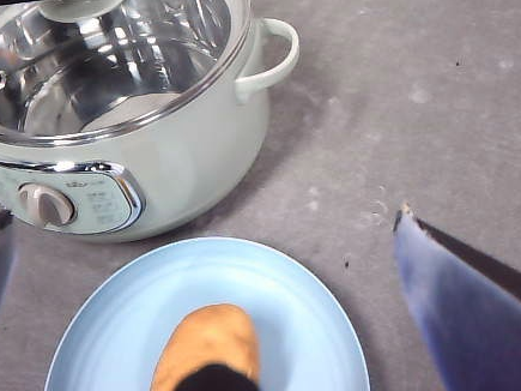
Relative to where the hand is now, is the lid at x=163, y=28 left or right?
To center on the lid at x=163, y=28, the arm must translate left.
How far would the fingers have to move in a straight line to touch the plate at x=317, y=340 (mm)?
The distance from the fingertips to the plate at x=317, y=340 is 260 mm.
How far in front of the end effector tip, along its axis, is the lid at x=163, y=28 (mm)?
The along-axis distance from the fingertips to the lid at x=163, y=28 works out to 384 mm.
